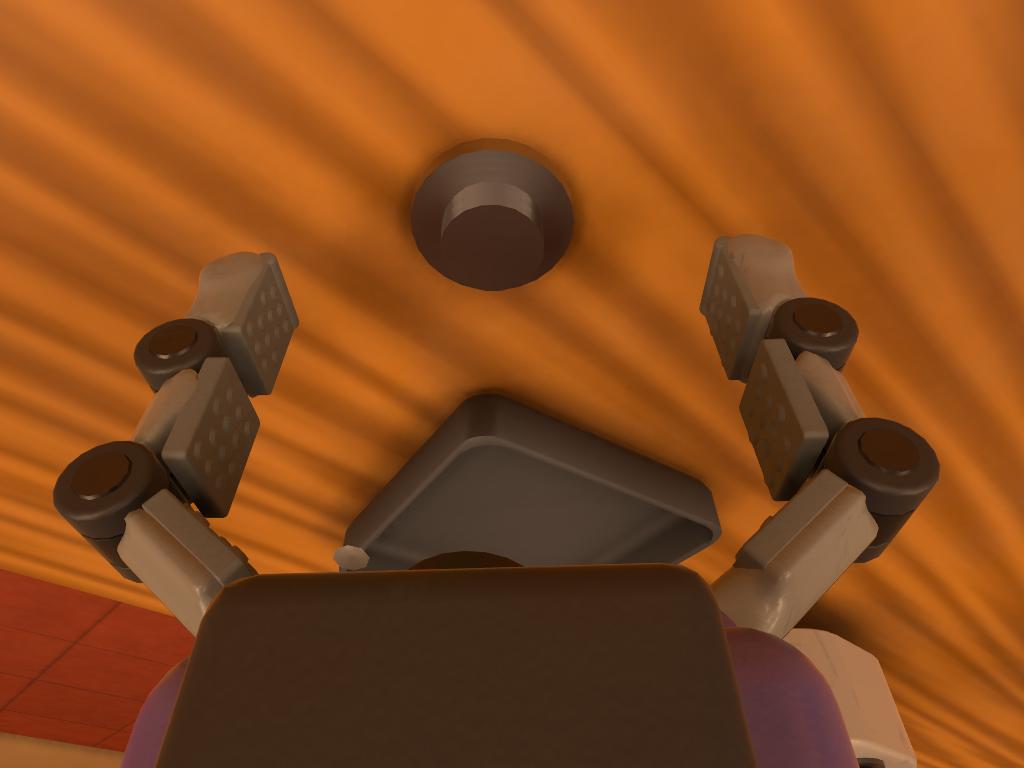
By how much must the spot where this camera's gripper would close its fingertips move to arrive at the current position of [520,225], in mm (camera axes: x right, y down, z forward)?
(5, -11, 5)

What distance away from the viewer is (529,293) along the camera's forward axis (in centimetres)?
16.4

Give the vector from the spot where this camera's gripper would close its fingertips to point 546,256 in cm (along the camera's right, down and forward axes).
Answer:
(1.1, -0.8, 2.1)

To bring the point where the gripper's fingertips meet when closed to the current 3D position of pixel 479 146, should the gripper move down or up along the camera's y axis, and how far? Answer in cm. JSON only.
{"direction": "up", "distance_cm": 2.7}

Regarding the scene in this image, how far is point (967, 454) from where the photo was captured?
0.217m

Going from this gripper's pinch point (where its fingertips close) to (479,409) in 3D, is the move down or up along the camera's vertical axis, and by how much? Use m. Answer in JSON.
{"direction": "down", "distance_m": 0.028}

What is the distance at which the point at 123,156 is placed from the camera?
0.446ft

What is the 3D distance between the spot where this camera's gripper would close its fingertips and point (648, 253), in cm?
4.6

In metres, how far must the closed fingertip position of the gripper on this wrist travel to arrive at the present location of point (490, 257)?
0.012

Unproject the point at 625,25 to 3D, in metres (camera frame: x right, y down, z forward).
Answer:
(0.021, -0.066, 0.119)

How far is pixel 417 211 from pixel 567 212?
0.033 metres

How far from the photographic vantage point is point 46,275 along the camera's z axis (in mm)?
158

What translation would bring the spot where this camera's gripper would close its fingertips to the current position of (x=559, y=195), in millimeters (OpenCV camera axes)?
(13, -19, 10)

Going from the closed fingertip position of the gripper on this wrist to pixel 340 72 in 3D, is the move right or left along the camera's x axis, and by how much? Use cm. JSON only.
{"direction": "left", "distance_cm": 3.0}

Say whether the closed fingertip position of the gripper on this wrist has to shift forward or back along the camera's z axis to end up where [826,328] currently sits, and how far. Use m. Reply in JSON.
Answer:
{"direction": "back", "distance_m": 0.028}

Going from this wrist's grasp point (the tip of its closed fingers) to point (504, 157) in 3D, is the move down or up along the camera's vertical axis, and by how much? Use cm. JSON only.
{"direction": "up", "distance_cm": 2.5}

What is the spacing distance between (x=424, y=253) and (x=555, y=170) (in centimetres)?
3.5

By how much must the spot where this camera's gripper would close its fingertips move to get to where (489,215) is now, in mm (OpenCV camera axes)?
(-1, -13, 3)

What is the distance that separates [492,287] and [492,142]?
1.20 inches

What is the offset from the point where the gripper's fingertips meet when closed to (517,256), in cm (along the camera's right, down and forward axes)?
(0.4, -0.6, 1.0)
